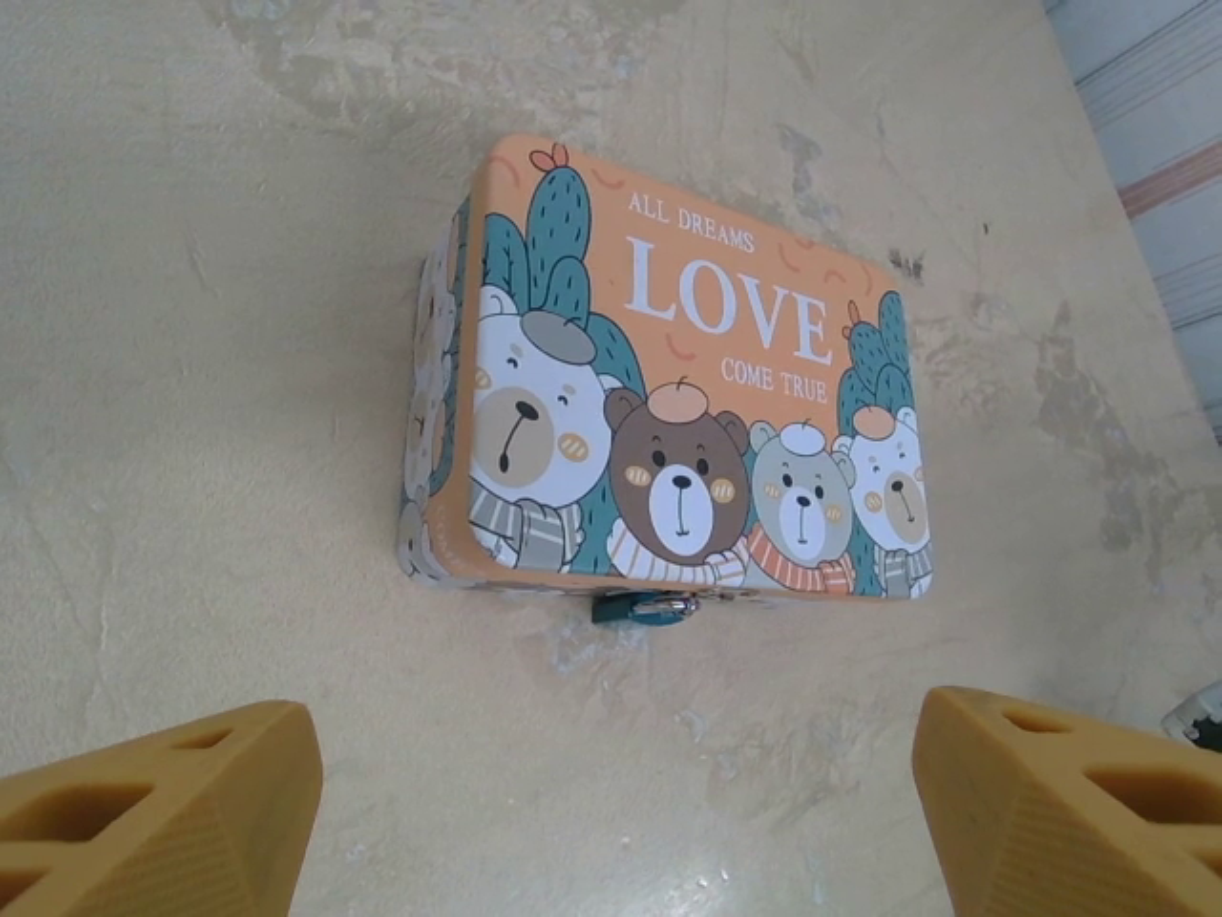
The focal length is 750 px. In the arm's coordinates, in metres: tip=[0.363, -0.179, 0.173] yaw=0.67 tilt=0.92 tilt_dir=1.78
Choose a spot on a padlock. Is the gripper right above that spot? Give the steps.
Padlock: at (644, 608)
Spot straight below the gripper: (349, 723)
Error right in the image: about 0.086 m
Error up in the image: about 0.036 m
Image right, in the arm's axes = (cos(yaw), sin(yaw)) = (cos(0.67), sin(0.67)) = (0.784, 0.621)
Image up, in the arm's axes = (-sin(yaw), cos(yaw)) = (-0.621, 0.784)
Move = error right * image right + error up * image up = 0.086 * (0.784, 0.621) + 0.036 * (-0.621, 0.784) = (0.045, 0.082) m
New position = tip + move = (0.363, -0.179) + (0.045, 0.082) = (0.408, -0.097) m
Length of the move = sqrt(0.045^2 + 0.082^2) = 0.094 m
Lined up (within 0.02 m)? 0.094 >= 0.02, so no
